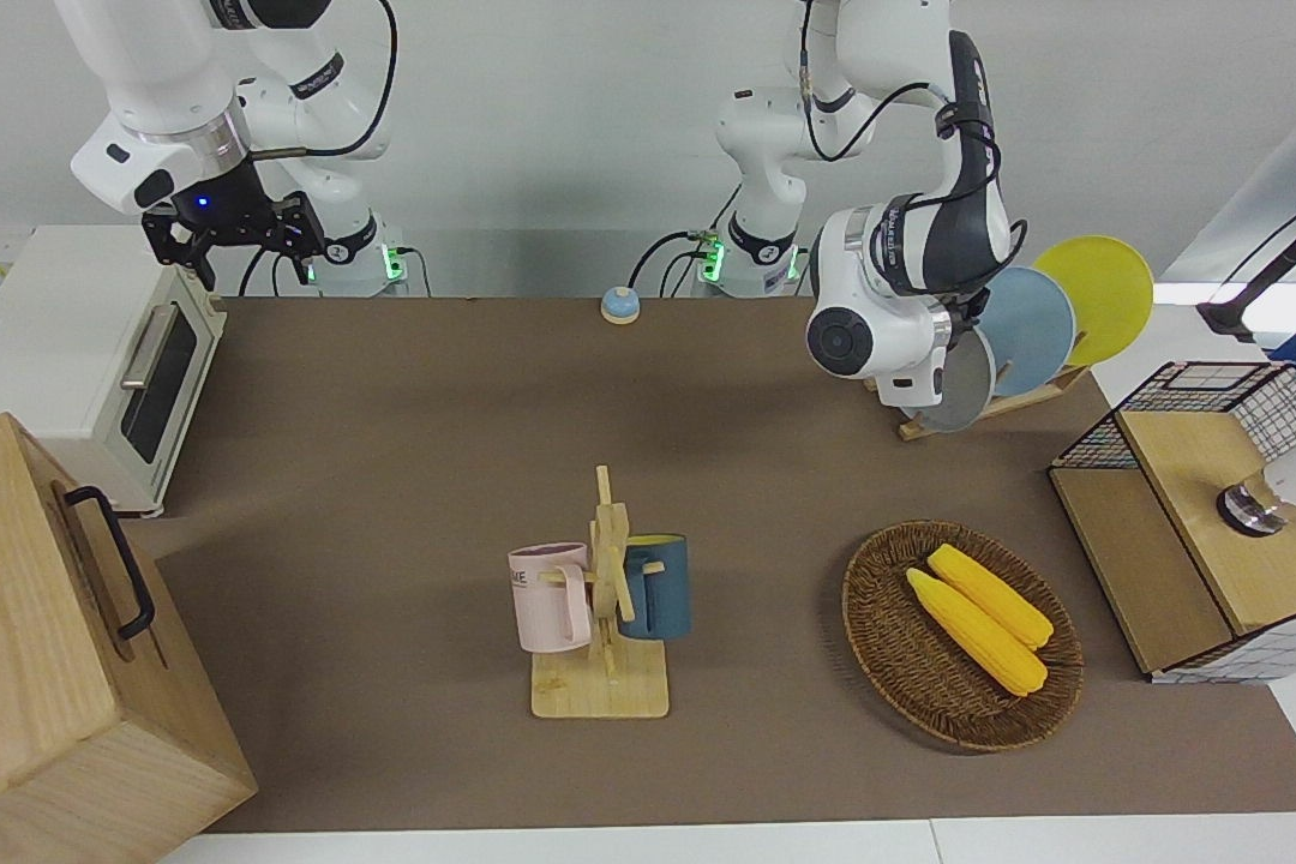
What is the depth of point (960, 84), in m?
0.701
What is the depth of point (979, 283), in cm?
69.3
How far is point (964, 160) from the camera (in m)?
0.689
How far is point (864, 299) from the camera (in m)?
0.734
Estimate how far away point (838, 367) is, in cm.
75.0
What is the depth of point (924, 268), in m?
0.700
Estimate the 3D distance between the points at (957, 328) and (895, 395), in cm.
10.5
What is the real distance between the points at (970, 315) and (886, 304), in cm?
26.0
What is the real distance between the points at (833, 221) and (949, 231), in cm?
12.7
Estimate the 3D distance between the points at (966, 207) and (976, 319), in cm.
34.1
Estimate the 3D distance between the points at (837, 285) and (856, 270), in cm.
2.2
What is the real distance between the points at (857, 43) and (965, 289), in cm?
28.7
